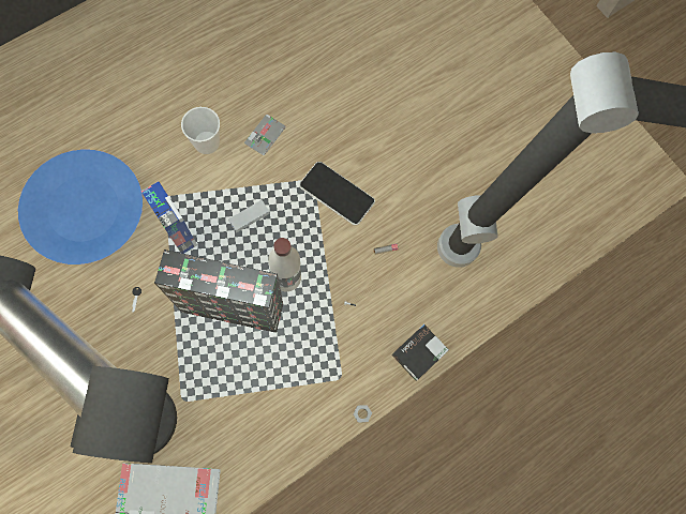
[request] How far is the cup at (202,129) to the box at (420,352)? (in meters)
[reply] 0.67m
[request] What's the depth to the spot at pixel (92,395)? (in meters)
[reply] 0.94m
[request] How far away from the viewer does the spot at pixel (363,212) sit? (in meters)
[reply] 1.47m
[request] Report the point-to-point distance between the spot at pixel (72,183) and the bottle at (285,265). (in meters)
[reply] 0.54m
